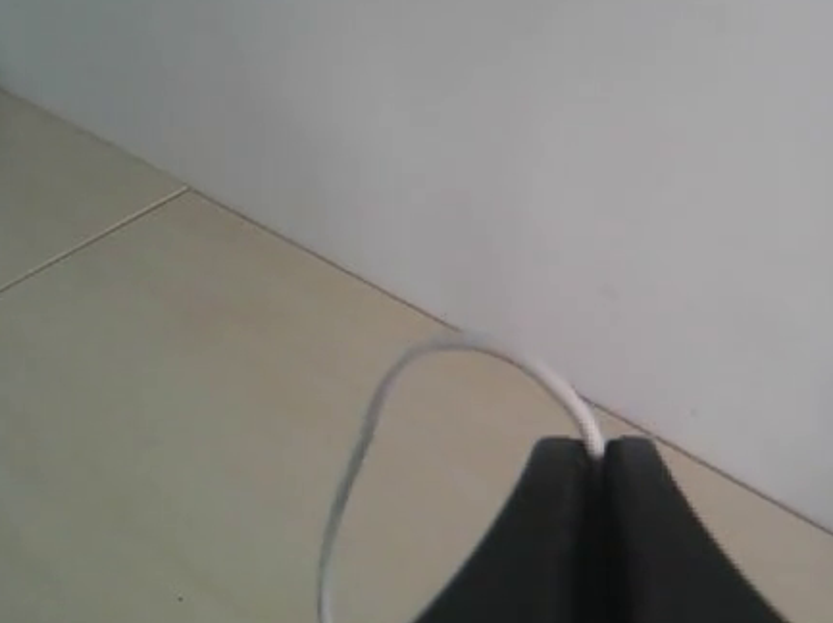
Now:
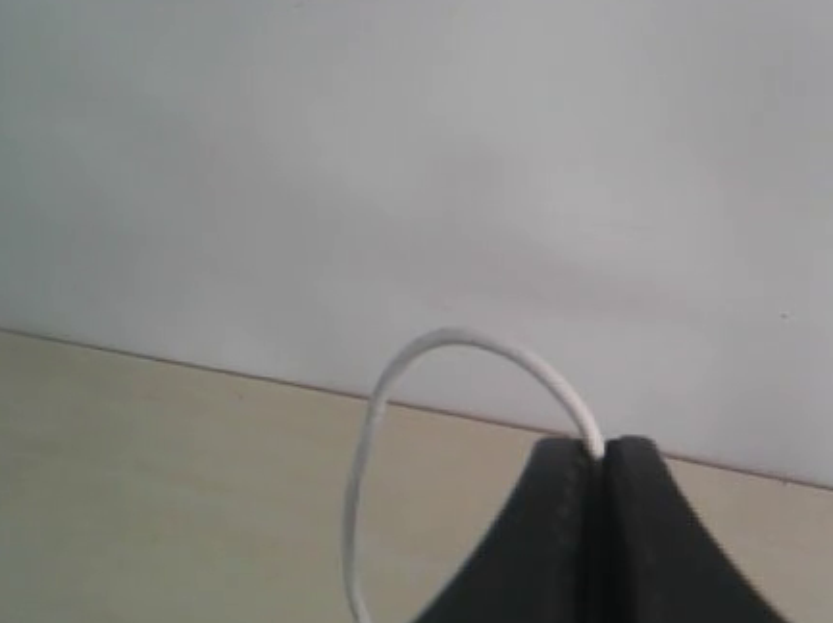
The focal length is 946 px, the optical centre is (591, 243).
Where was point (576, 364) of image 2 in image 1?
[721, 387]
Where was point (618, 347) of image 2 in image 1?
[768, 382]
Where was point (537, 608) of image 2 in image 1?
on the gripper
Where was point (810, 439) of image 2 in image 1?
out of view
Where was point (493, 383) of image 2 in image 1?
[635, 382]
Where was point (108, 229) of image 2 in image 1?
[351, 142]
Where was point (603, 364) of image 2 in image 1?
[747, 395]
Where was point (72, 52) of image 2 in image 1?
out of view
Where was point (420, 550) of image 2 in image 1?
hidden
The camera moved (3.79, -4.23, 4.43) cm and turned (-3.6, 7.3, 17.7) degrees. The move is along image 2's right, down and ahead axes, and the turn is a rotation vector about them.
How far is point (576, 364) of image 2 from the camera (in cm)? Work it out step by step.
Same point in image 1: (721, 387)
Lens distortion: small
Corrected for the turn = (721, 387) rotated by (3.6, -7.3, -17.7) degrees = (629, 299)
Shift in y = 299 - 364 = -65 px
Pixels from centre = 299 - 243 = 56 px
Depth = (focal length × move down - pixels from centre × move ahead) / shift = (946 × (-4.23) - 56 × 4.43) / (-65) = (-4001.58 - 248.08) / (-65) = -4249.66 / (-65) = 65.4 cm
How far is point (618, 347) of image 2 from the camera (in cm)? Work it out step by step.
Same point in image 1: (768, 382)
Lens distortion: small
Corrected for the turn = (768, 382) rotated by (3.6, -7.3, -17.7) degrees = (671, 280)
Shift in y = 280 - 347 = -67 px
Pixels from centre = 280 - 243 = 37 px
Depth = (focal length × move down - pixels from centre × move ahead) / shift = (946 × (-4.23) - 37 × 4.43) / (-67) = (-4001.58 - 163.91) / (-67) = -4165.49 / (-67) = 62.2 cm
